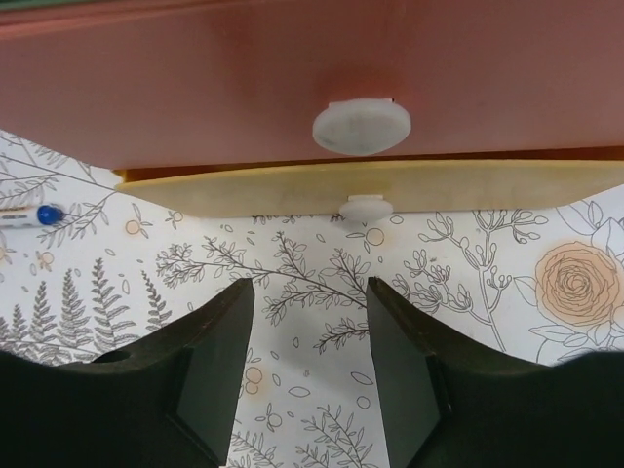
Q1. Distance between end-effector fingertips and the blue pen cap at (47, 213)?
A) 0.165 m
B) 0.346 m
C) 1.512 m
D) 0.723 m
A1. A)

